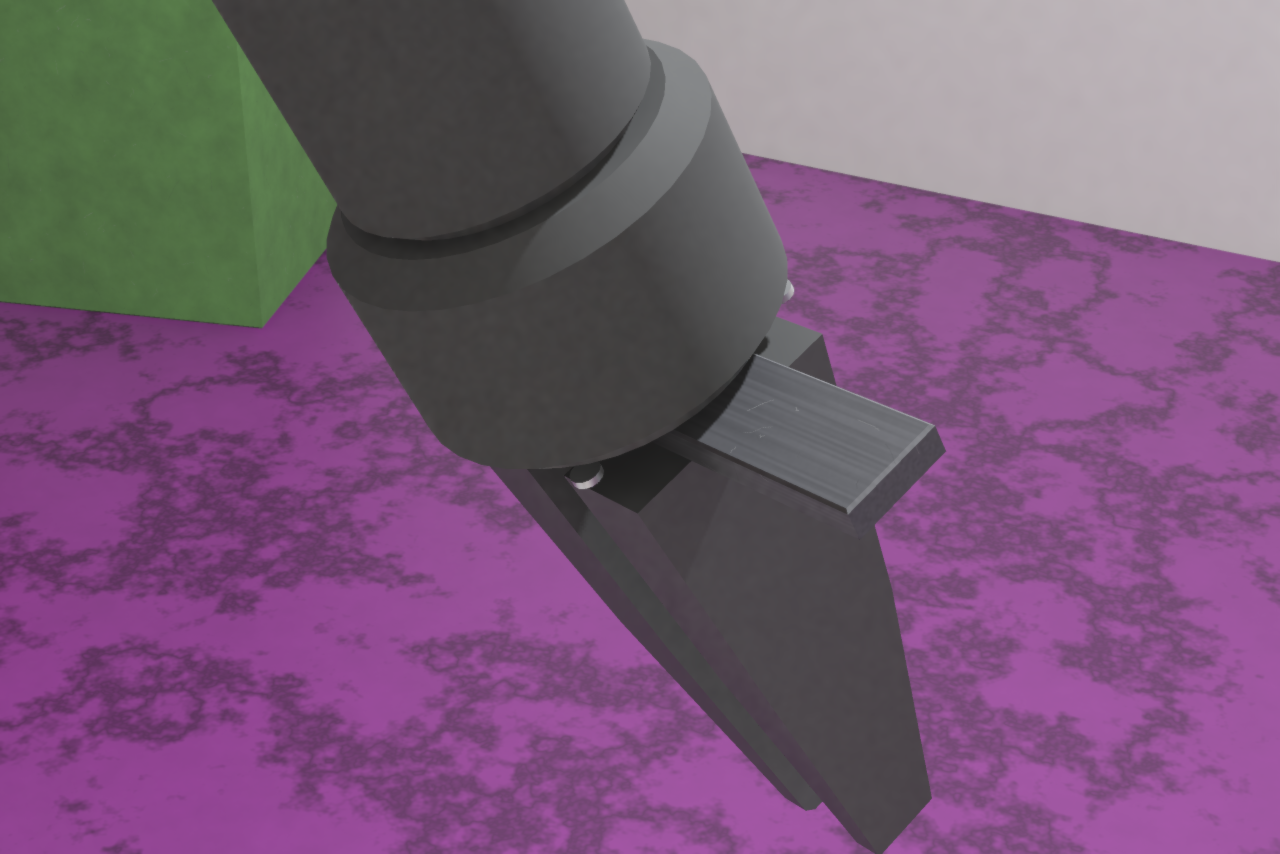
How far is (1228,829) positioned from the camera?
2.083 metres

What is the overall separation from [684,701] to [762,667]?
1937mm

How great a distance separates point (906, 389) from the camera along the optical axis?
2872 mm

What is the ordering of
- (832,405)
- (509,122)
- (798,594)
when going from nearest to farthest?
(509,122), (832,405), (798,594)

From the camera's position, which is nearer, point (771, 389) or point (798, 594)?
point (771, 389)

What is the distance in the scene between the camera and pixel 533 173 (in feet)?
0.918

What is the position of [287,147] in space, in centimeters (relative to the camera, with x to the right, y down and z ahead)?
(-50.5, -40.1, 303.8)

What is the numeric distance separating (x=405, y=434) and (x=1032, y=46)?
1.207 m

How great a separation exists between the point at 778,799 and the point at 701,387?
1.862 m

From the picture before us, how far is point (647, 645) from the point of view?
0.376 meters

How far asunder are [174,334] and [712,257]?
9.158 feet

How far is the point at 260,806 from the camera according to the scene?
210.5 cm

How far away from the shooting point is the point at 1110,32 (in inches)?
126.23

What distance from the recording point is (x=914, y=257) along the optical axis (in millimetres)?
3243

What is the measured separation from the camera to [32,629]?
2368 mm

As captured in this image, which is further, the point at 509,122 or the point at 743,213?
the point at 743,213

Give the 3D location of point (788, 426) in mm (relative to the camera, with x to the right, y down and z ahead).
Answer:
(21, 0, 298)

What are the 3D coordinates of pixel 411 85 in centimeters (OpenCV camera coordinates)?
(-2.9, -4.3, 26.9)

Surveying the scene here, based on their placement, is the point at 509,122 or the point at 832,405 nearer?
the point at 509,122

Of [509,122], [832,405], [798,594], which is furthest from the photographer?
[798,594]

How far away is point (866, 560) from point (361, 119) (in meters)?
0.121

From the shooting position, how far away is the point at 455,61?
0.268 meters

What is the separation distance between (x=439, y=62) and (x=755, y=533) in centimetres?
9.6
